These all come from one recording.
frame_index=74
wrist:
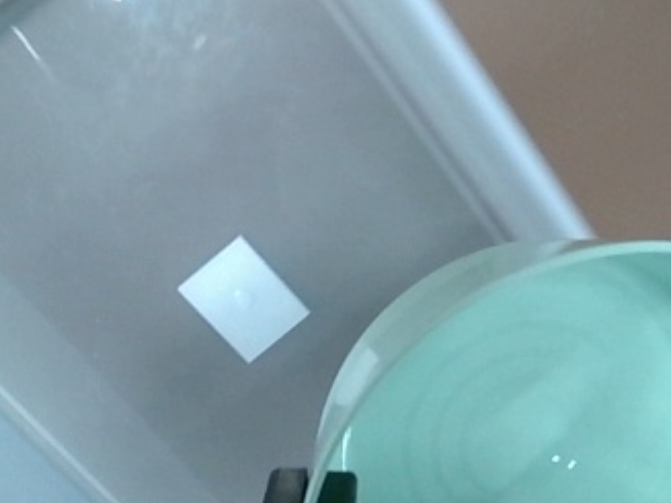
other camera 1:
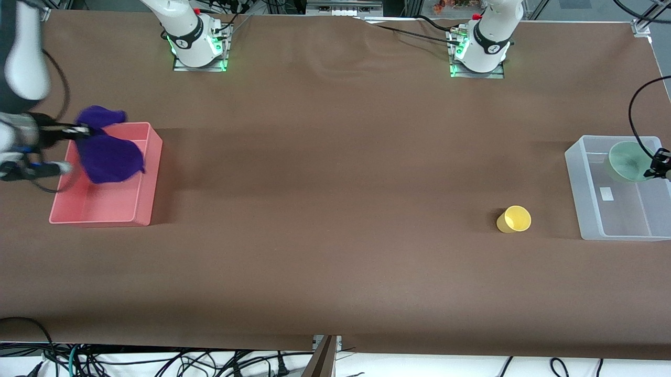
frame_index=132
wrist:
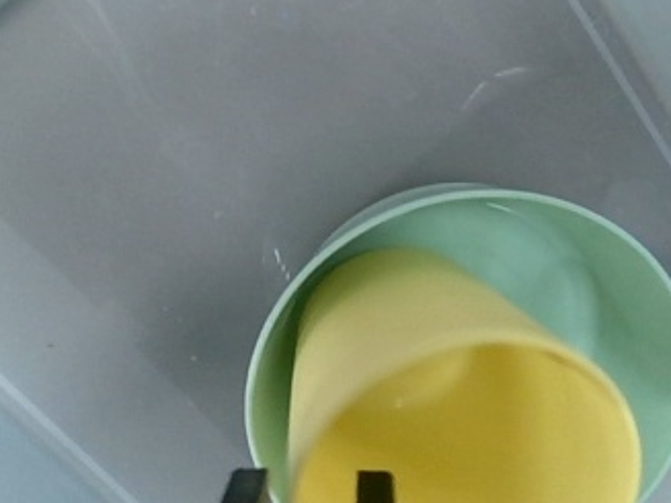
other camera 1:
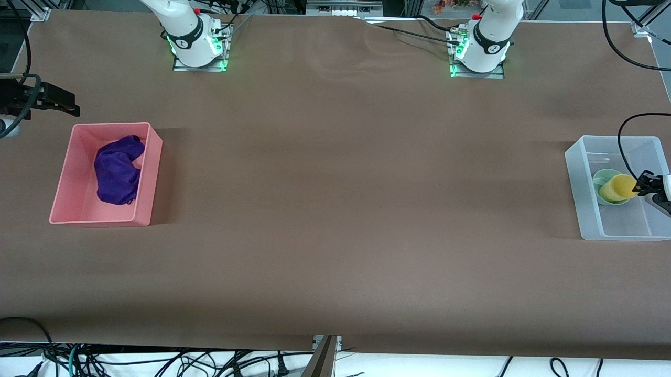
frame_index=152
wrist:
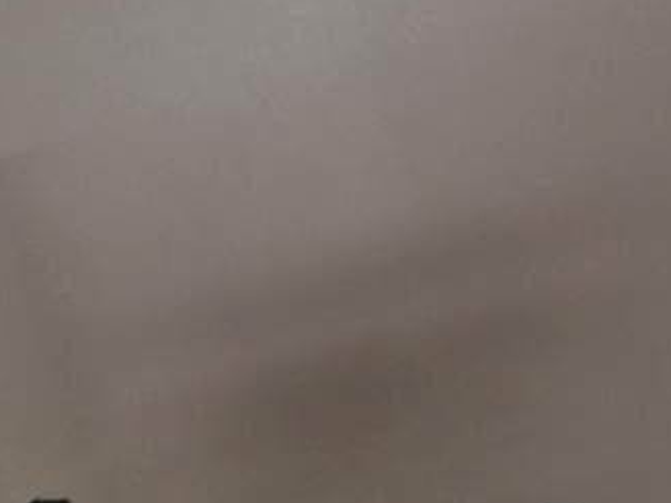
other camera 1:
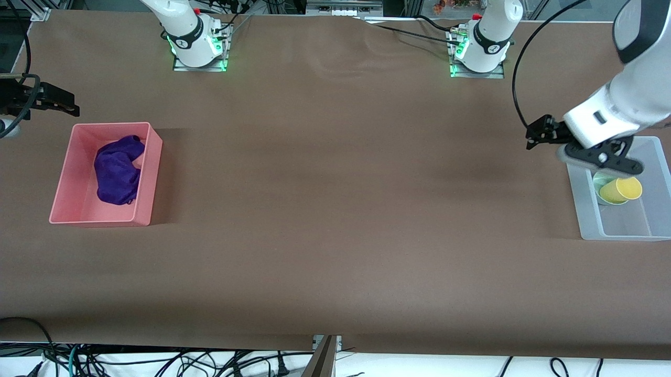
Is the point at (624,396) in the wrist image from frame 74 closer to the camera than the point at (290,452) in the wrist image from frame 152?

Yes.

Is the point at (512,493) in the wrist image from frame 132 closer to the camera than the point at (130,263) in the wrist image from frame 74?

Yes.

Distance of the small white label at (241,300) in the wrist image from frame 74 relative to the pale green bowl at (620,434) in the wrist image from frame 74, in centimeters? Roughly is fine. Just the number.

19

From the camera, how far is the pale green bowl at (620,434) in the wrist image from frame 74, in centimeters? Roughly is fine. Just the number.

19

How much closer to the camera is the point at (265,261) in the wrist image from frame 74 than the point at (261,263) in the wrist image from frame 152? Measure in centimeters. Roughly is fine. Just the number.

21

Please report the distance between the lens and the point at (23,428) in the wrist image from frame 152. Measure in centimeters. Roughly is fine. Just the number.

57

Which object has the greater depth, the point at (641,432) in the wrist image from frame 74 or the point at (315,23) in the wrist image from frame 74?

point at (315,23) in the wrist image from frame 74

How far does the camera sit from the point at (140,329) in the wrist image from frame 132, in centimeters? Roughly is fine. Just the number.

25

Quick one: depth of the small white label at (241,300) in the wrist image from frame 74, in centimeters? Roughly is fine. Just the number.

34

